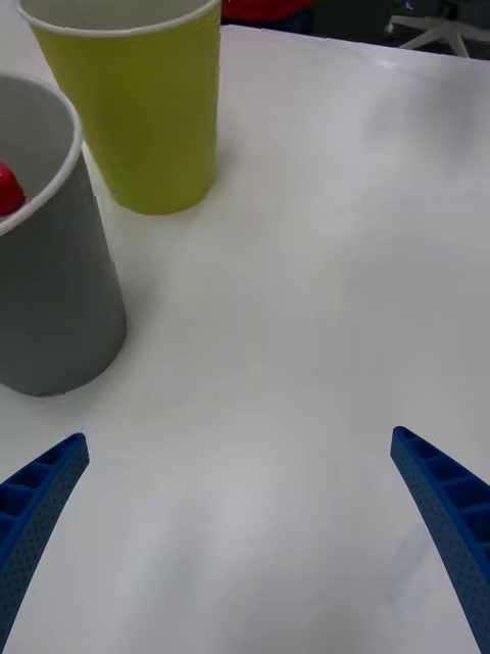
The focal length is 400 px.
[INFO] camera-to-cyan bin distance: Not found
[INFO] depth at the spot at (387, 19): 2150 mm
